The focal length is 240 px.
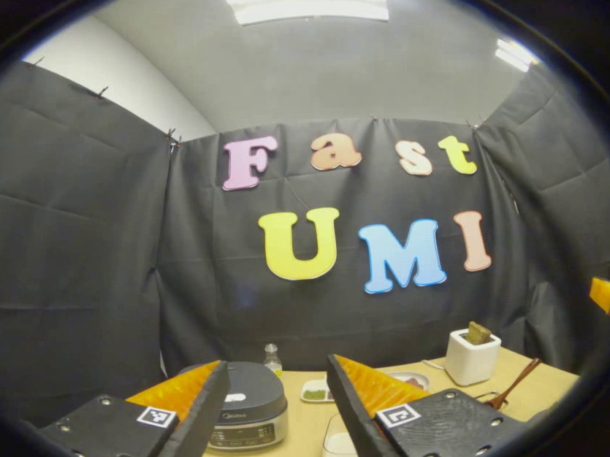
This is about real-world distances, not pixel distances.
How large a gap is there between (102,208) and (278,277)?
2.892 ft

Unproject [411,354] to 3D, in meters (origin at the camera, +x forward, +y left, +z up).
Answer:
(0.815, -0.497, -0.617)

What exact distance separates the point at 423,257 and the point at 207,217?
104.8 centimetres

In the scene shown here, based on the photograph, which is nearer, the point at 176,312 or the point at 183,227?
the point at 176,312

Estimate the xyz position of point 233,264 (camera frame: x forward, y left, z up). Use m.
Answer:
(0.992, 0.319, -0.183)

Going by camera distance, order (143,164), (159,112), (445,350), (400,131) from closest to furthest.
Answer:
1. (445,350)
2. (143,164)
3. (400,131)
4. (159,112)

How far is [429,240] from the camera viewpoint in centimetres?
95.9

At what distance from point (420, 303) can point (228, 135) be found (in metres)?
1.461

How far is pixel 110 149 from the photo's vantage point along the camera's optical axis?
0.784 metres

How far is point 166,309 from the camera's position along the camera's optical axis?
91.9 cm

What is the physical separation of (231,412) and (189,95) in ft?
10.740

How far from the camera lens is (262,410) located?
239mm

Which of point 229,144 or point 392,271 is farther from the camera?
point 229,144

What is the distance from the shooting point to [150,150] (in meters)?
1.079

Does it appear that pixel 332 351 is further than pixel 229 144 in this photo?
No

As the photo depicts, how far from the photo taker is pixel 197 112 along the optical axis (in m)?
2.561

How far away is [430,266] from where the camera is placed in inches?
36.29

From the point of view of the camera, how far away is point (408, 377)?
591mm

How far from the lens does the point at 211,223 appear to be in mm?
1073

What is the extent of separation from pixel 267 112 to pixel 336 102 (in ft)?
3.044

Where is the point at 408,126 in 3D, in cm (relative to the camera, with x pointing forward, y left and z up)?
(119.6, -64.6, 70.8)

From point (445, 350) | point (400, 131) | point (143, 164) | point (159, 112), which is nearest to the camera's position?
point (445, 350)

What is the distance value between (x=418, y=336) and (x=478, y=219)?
722 millimetres
